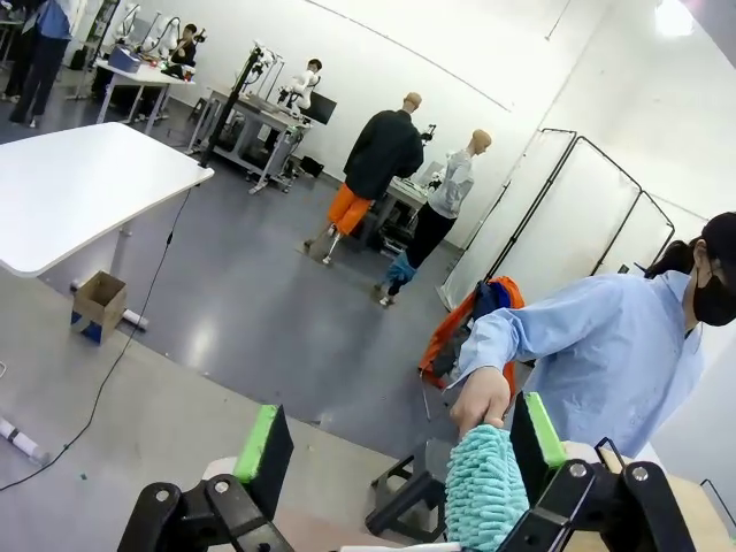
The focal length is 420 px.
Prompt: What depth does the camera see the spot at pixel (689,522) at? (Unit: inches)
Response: about 16.9 in

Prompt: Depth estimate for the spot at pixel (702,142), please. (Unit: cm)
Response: about 307.1 cm

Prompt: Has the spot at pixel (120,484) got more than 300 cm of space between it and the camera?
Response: no

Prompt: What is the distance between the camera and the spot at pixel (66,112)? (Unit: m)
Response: about 3.952 m

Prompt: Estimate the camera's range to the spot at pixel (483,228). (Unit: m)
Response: about 5.078 m

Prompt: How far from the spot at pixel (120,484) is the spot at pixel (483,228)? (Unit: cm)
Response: about 473.9 cm

